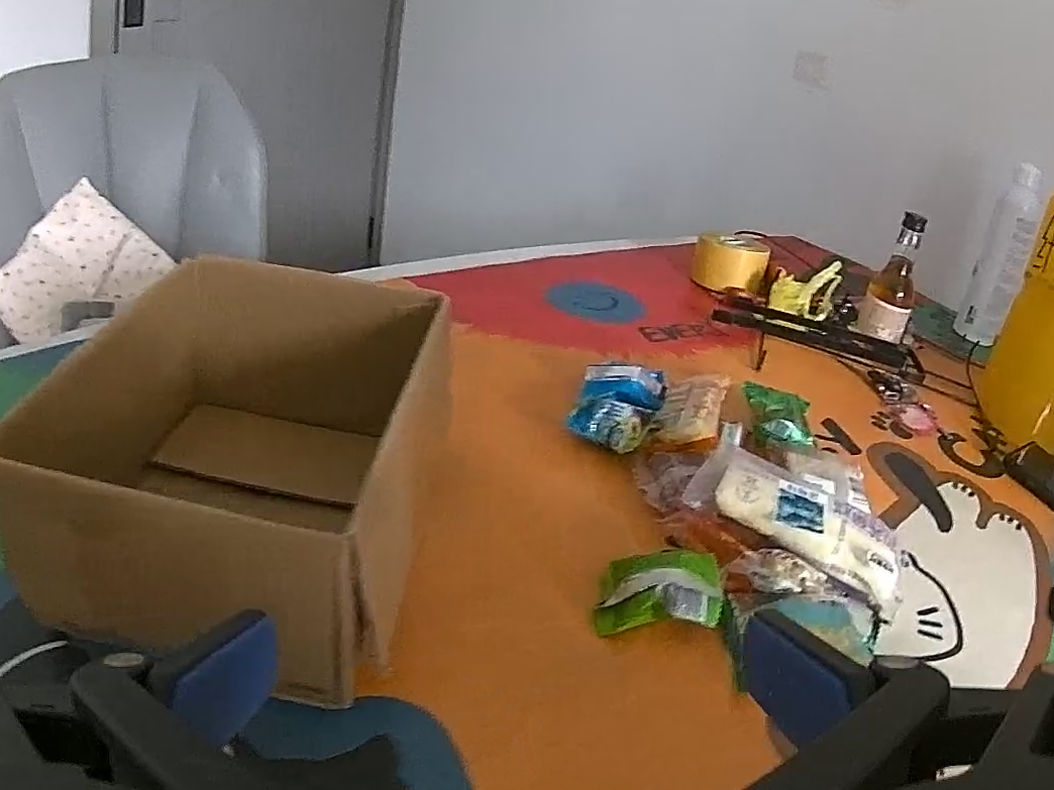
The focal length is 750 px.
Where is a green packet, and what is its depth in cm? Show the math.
Location: (662, 585)
Endpoints: (653, 553), (658, 619)
Size in the image = sqrt((658 - 653)**2 + (619 - 553)**2) = 66 px
Real size ~ 3.2 cm
Depth = focal length * real size / size in the image = 750 * 3.2 / 66 = 36.4 cm
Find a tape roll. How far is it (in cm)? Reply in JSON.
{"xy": [724, 257], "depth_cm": 75.3}
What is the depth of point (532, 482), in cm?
44.5
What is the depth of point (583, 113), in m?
1.458
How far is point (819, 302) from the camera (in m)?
0.722
